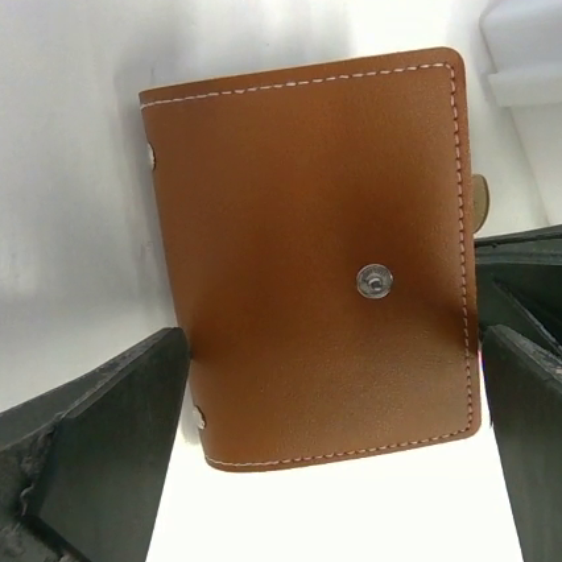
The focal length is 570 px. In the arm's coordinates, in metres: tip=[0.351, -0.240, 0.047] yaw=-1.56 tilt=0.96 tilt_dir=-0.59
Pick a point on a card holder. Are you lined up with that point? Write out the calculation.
Card holder: at (314, 252)
Going straight down, the gripper lands at: (334, 338)
Error right in the image ≈ -0.007 m
Error up in the image ≈ 0.023 m
Image right, in the arm's axes = (cos(yaw), sin(yaw)) = (cos(-1.56), sin(-1.56)) = (0.011, -1.000)
Image up, in the arm's axes = (-sin(yaw), cos(yaw)) = (1.000, 0.011)
Move = error right · image right + error up · image up = -0.007 · (0.011, -1.000) + 0.023 · (1.000, 0.011) = (0.023, 0.007) m
Target = tip + move = (0.351, -0.240) + (0.023, 0.007) = (0.374, -0.233) m
Length of the move = √(0.023² + 0.007²) = 0.024 m
Lined up (within 0.02 m)? 0.024 ≥ 0.02, so no
